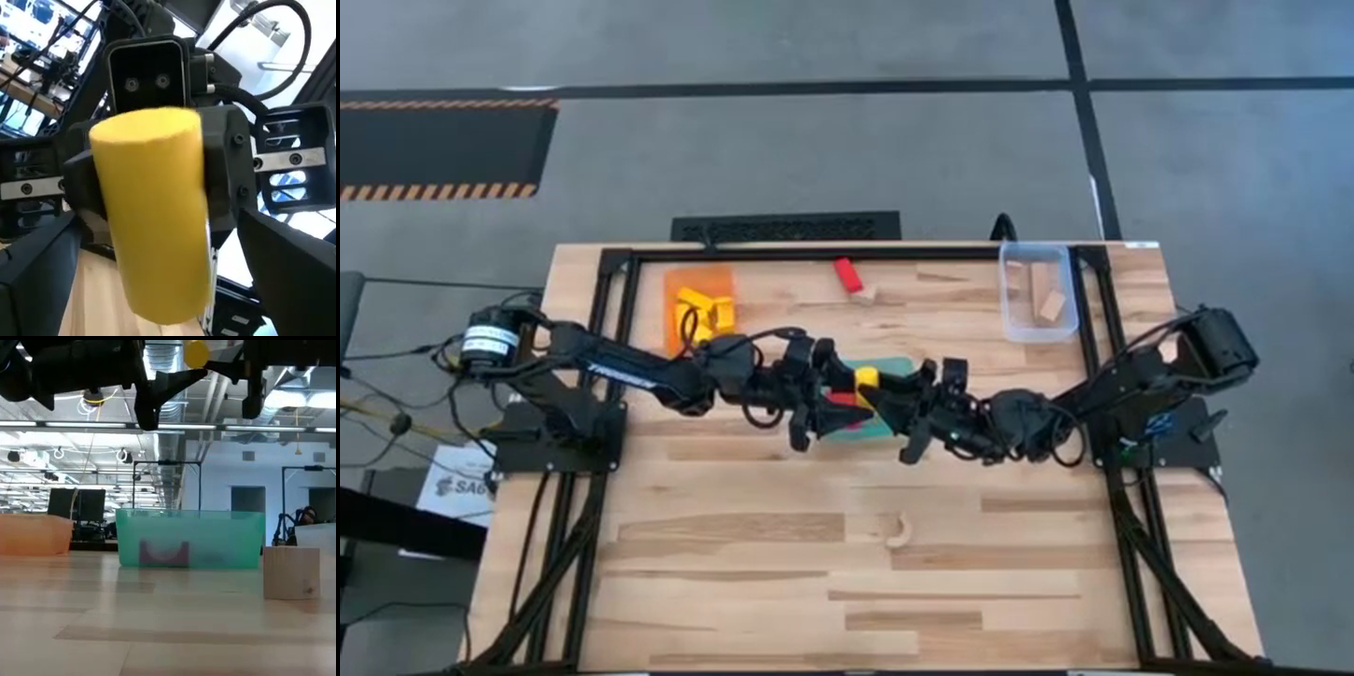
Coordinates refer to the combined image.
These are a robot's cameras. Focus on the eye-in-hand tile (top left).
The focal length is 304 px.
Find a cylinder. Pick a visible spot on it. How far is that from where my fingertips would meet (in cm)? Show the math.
Where the fingertips would meet: at (159, 224), depth ≈ 11.0 cm
Cylinder: at (152, 215), depth ≈ 7.7 cm
Ahead = object depth − fingertip depth = 7.7 − 11.0 = -3.3 cm
Right of the fingertips ≈ -0.5 cm
Down from the fingertips ≈ -0.8 cm
Total distance = √(ahead² + right² + down²) = √((-3.3)² + (-0.5)² + (-0.8)²) = 3.4 cm
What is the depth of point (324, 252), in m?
0.071
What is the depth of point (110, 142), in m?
0.073
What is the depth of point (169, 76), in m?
0.178
